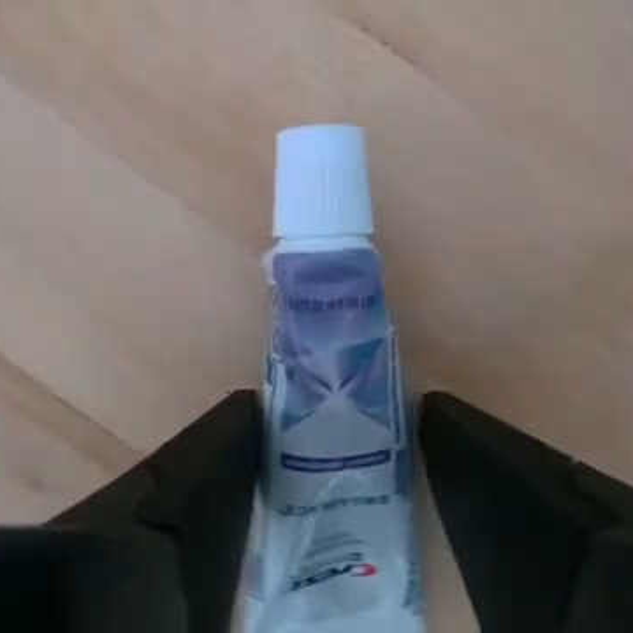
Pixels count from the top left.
Q: I'm about to grab the white cap at (x=324, y=203). How wide is it in millimetres?
A: approximately 15 millimetres
